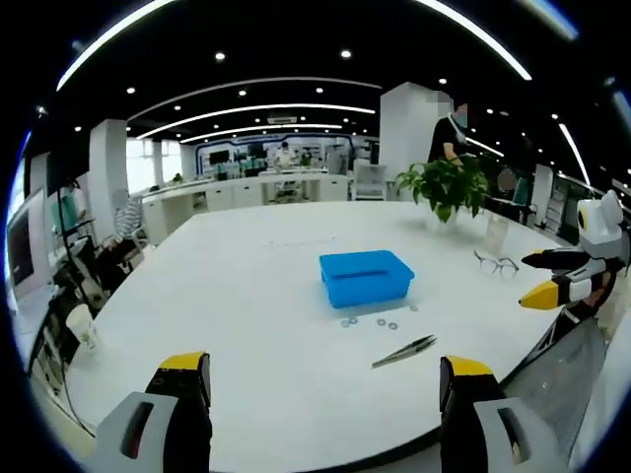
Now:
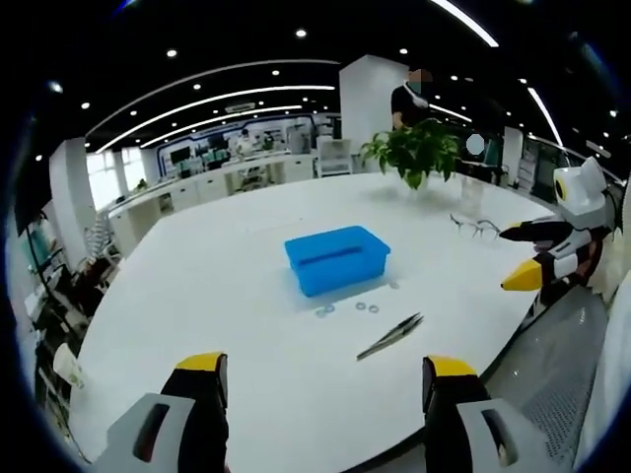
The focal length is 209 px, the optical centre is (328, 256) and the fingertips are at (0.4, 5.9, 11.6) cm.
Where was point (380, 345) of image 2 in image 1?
[394, 358]
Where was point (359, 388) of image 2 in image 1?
[370, 393]
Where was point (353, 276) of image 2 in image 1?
[378, 295]
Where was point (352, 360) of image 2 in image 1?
[367, 368]
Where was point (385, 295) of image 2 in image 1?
[405, 315]
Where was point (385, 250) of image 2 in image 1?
[409, 275]
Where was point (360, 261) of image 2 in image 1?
[385, 282]
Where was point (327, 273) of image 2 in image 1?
[355, 289]
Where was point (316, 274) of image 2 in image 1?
[345, 289]
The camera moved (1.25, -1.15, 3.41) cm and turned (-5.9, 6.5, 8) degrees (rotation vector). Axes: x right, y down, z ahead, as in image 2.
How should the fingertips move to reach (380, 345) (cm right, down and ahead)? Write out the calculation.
In image 1: (394, 358)
Lens distortion: too large to triangulate
Estimated depth ≈ 25.3 cm
Right of the camera ≈ 6.9 cm
Down from the camera ≈ 11.8 cm
Offset = (right, down, depth) - fingertips = (6.9, 11.8, 25.3) - (0.4, 5.9, 11.6) = (6.5, 5.9, 13.7) cm
Between the fingers? no
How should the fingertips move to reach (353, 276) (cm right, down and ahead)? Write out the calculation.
In image 1: (378, 295)
Lens distortion: small
Without the rotation = (378, 295) rotated by (5.9, -6.5, -8) degrees = (356, 267)
Parallax in y = 267 - 276 = -9 px, too small to triangulate
Estimated depth ≈ 35.4 cm
Right of the camera = (x - centre x) * depth / focal length = (353 - 328) * 35.4 / 209 = 4.2 cm
Down from the camera = (y - centre y) * depth / focal length = (276 - 256) * 35.4 / 209 = 3.4 cm
Offset = (right, down, depth) - fingertips = (4.2, 3.4, 35.4) - (0.4, 5.9, 11.6) = (3.8, -2.5, 23.8) cm
Between the fingers? no
